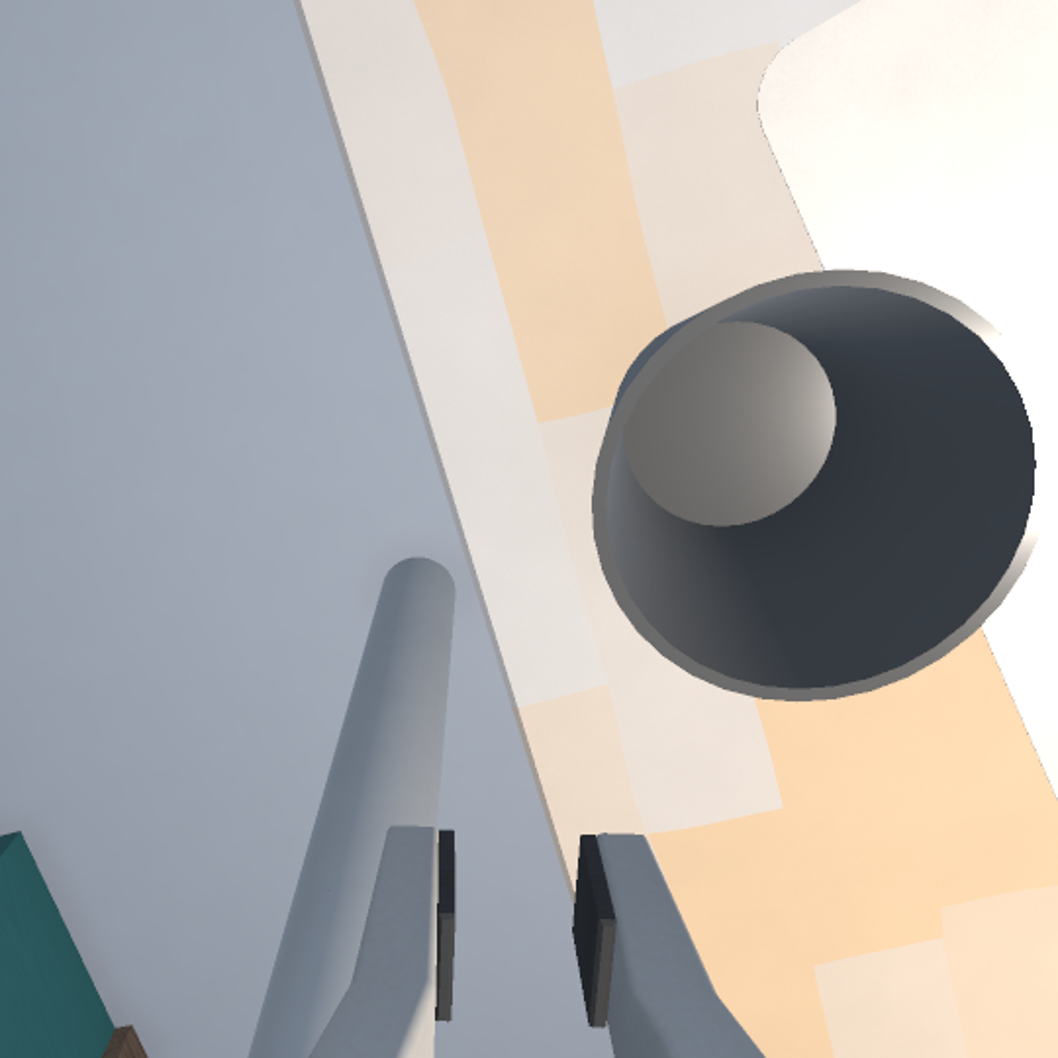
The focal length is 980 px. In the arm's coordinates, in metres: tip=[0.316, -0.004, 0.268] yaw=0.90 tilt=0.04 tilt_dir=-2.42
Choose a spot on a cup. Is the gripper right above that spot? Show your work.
Cup: at (819, 484)
Spot straight below the gripper: (496, 493)
Offset right in the picture ≈ 0.086 m
Offset up in the picture ≈ 0.008 m
Picture right, in the arm's axes = (cos(yaw), sin(yaw)) = (cos(0.90), sin(0.90)) = (0.622, 0.783)
Picture up, in the arm's axes = (-sin(yaw), cos(yaw)) = (-0.783, 0.622)
Move = offset right · picture right + offset up · picture up = 0.086 · (0.622, 0.783) + 0.008 · (-0.783, 0.622) = (0.047, 0.072) m
New position = tip + move = (0.316, -0.004) + (0.047, 0.072) = (0.363, 0.068) m
Distance to move = √(0.047² + 0.072²) = 0.086 m
Lined up (within 0.02 m)? 0.086 ≥ 0.02, so no
